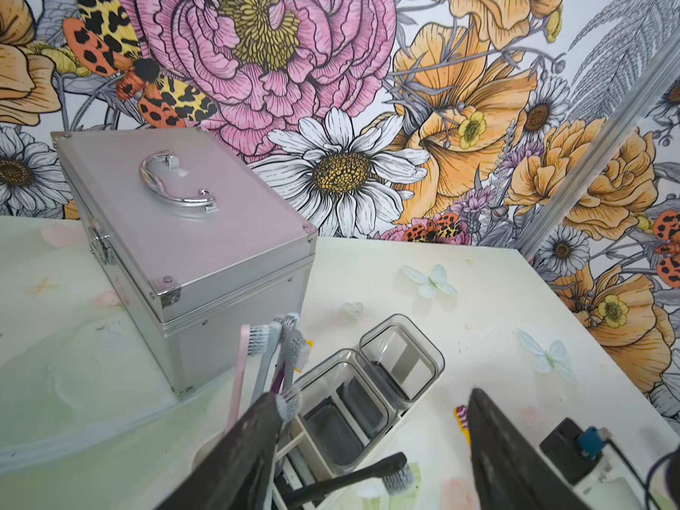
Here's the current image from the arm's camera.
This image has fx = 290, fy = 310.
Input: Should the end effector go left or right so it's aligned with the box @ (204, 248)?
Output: Should be left.
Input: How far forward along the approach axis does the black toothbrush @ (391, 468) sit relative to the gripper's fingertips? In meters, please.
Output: Around 0.03 m to go.
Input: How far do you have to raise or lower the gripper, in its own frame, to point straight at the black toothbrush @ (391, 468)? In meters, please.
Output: Shift 0.08 m down.
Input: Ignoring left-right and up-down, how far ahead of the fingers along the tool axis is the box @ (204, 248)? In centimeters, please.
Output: 16 cm in the pointing direction.
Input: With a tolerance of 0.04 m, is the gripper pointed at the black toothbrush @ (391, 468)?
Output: no
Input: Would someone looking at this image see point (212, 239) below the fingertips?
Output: No.
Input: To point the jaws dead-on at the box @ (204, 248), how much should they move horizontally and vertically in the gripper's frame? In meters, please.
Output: Shift 0.15 m left and 0.03 m down.
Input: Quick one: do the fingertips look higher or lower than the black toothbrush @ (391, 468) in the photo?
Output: In the photo, the fingertips appear higher than the black toothbrush @ (391, 468).
